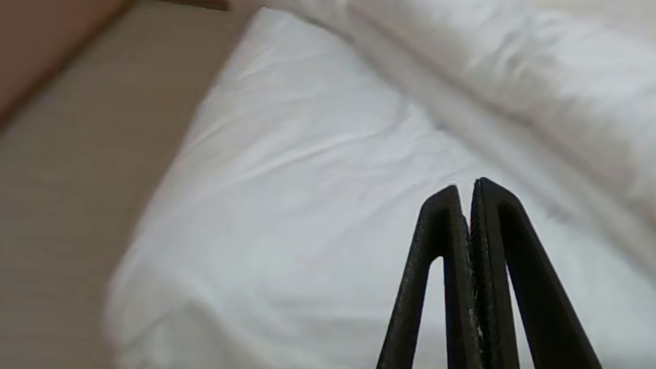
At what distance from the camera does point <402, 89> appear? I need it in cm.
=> 74.3 cm
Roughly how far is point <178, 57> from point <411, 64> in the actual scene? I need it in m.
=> 1.521 m
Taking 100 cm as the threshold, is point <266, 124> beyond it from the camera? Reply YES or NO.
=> NO
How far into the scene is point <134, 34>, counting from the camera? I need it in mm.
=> 2225 mm
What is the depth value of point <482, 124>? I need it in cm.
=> 64.4 cm
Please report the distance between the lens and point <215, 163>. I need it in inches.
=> 23.3 in
